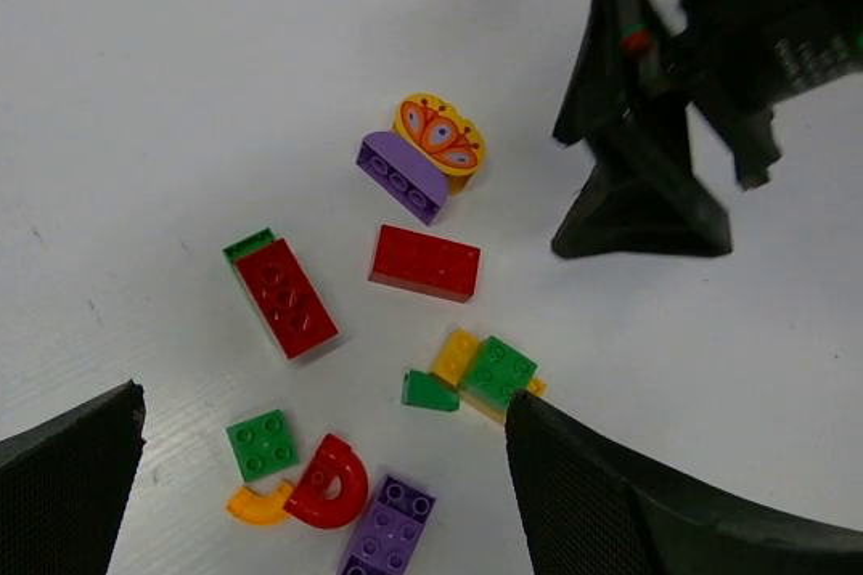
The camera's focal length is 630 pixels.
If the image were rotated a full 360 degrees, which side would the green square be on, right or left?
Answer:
left
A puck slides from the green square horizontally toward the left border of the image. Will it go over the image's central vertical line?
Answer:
no
